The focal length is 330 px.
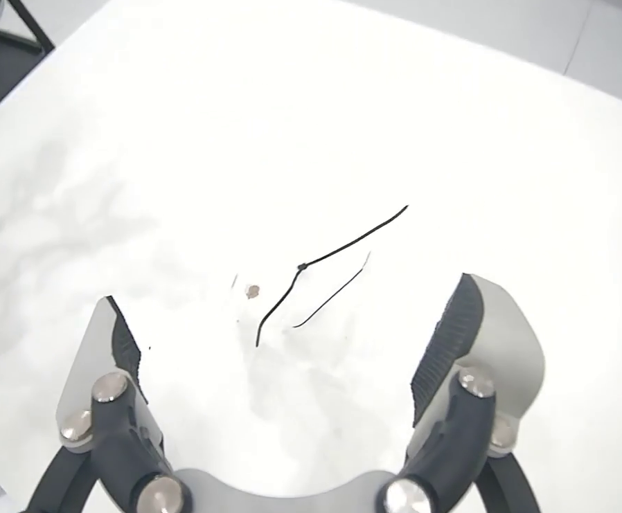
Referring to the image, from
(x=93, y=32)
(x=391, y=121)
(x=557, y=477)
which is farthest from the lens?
(x=93, y=32)

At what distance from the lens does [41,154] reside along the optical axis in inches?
13.46

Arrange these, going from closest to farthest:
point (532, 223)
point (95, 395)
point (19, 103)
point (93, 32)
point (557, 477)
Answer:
point (95, 395)
point (557, 477)
point (532, 223)
point (19, 103)
point (93, 32)

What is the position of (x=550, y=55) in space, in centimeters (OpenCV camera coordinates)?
(90.4, -75.5, 122.1)

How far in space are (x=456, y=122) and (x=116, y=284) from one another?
0.353 metres

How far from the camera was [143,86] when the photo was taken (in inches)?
14.55

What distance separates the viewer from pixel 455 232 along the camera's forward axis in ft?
0.933

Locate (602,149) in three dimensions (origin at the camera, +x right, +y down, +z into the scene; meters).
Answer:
(0.277, -0.100, 0.308)

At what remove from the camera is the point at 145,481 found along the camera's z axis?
5.9cm

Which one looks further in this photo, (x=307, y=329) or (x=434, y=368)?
(x=307, y=329)

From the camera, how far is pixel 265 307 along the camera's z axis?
0.269 meters

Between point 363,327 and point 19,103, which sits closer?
point 363,327

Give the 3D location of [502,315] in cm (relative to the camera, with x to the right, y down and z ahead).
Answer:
(5.0, 1.6, 8.7)

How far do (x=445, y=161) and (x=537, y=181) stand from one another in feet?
0.273

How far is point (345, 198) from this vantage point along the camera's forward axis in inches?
11.89

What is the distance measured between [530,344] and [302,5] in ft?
1.545

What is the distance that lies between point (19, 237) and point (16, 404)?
0.156m

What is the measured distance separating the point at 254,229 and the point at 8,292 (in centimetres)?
23.4

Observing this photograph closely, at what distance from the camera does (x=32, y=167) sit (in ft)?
1.102

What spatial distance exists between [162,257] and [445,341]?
261mm

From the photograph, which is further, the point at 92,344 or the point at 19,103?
the point at 19,103

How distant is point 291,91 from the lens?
1.159 ft

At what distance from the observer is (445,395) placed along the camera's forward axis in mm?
79
